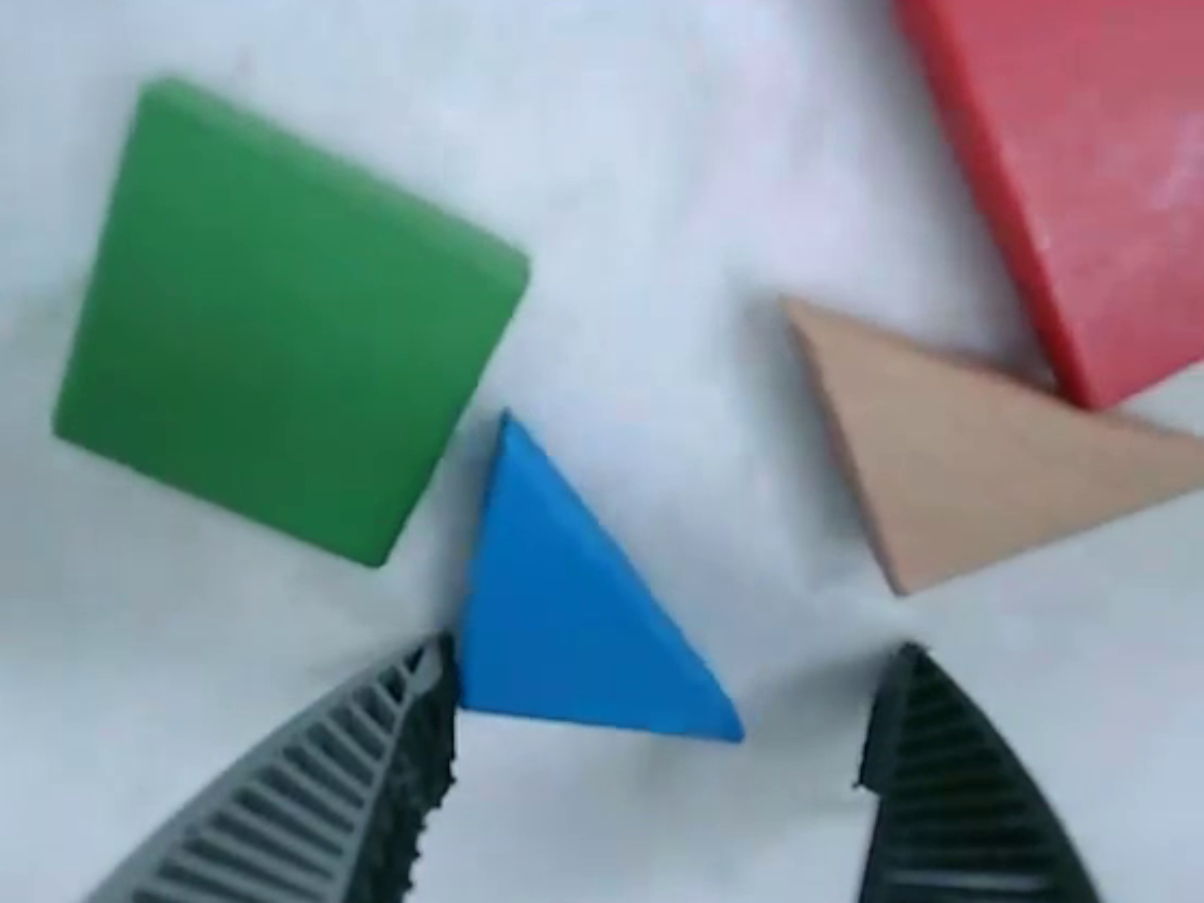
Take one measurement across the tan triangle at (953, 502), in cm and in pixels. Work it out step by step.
Real span ~ 2.4 cm
Edges: (924, 588), (998, 374)
Span in pixels = sqrt((998 - 924)**2 + (588 - 374)**2) = 226 px
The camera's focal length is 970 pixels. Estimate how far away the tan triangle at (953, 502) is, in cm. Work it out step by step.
Depth = focal length * real span / span in pixels = 970 * 2.4 / 226 = 10.3 cm
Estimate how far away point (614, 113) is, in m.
0.094
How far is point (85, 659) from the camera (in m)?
0.125
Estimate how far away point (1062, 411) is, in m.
0.097
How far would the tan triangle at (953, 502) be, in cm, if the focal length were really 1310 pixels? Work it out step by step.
Depth = focal length * real span / span in pixels = 1310 * 2.4 / 226 = 13.9 cm
